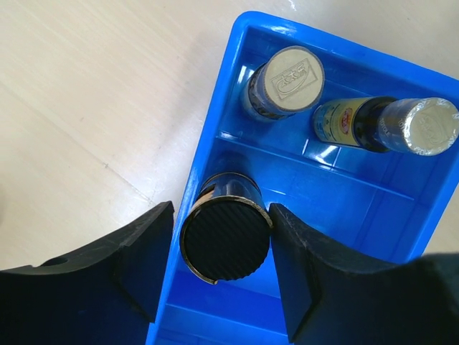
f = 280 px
[INFO] fingertip distance (the cap at x=418, y=126): 4.1 inches.
[INFO] lateral correction for the bottle at x=285, y=85: Right.
[INFO] the tray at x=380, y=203 offset from the jaw tips along pointing direction: 3.0 inches.
[INFO] viewer distance to the bottle at x=285, y=85: 5.0 inches.
[INFO] the tray lateral offset from jaws: Right by 6.2 inches.
